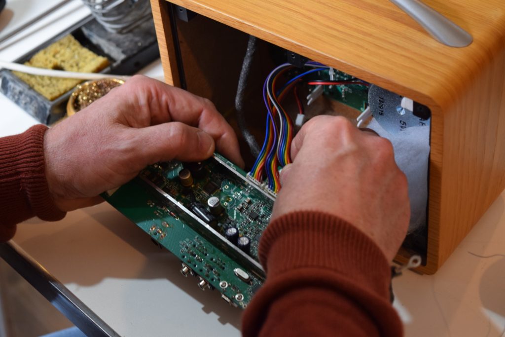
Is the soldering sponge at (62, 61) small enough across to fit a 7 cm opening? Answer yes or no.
Yes
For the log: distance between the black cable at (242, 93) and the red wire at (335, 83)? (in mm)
Roughly 80 mm
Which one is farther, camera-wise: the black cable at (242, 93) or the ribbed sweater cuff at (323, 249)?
The black cable
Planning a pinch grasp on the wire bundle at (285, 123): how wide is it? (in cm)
Roughly 2.4 cm
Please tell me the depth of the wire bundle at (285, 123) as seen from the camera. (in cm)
Roughly 72.9 cm
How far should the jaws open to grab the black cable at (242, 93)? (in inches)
Roughly 0.3 in
